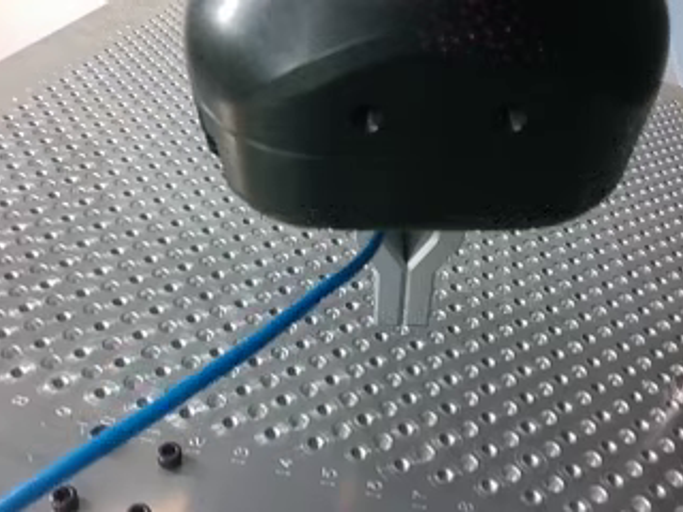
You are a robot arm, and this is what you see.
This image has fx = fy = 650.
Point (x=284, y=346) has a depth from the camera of 33.9 cm.
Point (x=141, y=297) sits 35.5 cm from the camera.
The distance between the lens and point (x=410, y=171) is 8.3 cm.
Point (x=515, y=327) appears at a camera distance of 37.8 cm.
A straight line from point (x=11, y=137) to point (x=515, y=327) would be 36.8 cm long.
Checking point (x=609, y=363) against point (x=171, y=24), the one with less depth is point (x=609, y=363).
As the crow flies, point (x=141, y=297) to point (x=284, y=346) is 8.4 cm.
